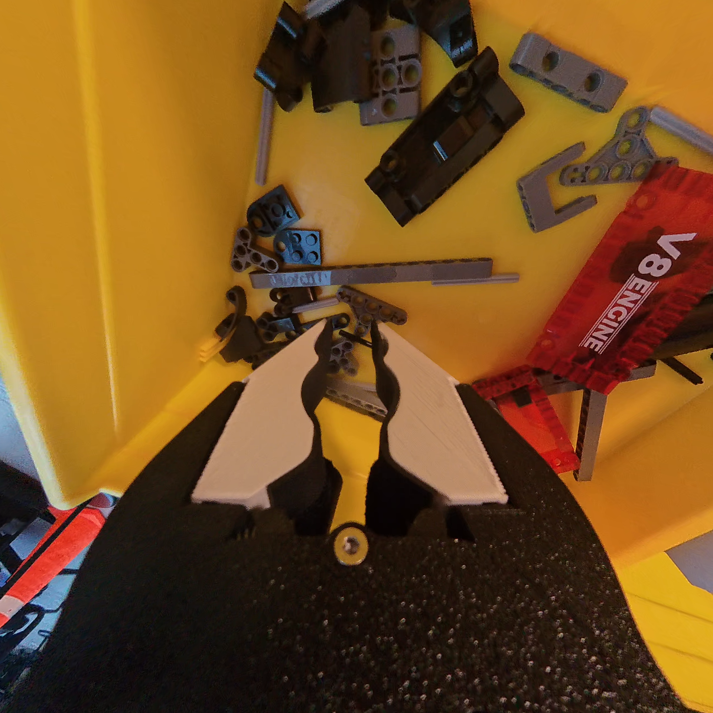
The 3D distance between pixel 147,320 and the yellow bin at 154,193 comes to 1.8 inches.
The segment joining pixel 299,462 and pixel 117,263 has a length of 3.1 inches.
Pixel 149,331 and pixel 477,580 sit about 5.1 inches from each other.
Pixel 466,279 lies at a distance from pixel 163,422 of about 6.4 inches.
